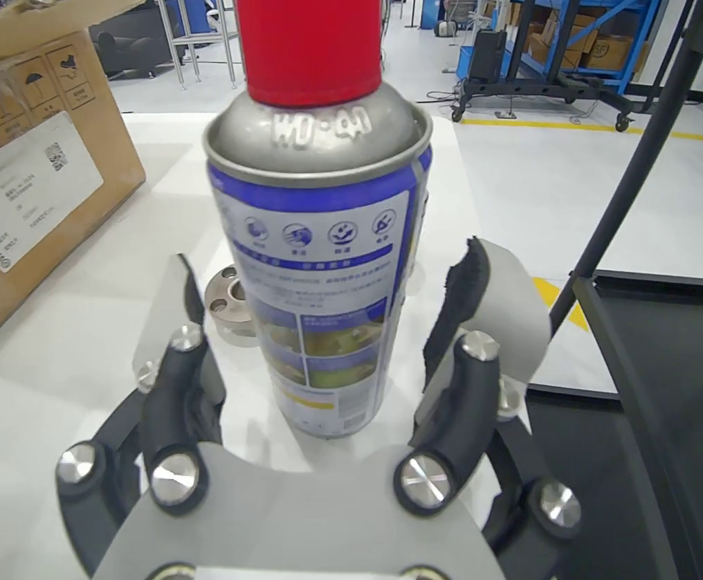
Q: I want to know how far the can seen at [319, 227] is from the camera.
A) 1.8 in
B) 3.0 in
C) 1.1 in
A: B)
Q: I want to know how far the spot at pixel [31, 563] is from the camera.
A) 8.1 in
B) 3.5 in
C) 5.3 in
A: C)
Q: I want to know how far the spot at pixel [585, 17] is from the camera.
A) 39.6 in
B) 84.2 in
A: B)
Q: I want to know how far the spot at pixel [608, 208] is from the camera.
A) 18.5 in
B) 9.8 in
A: A)
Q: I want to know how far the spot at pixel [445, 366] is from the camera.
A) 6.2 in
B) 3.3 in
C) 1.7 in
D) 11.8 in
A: B)
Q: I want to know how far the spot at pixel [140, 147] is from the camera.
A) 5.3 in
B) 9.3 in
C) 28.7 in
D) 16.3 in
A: D)
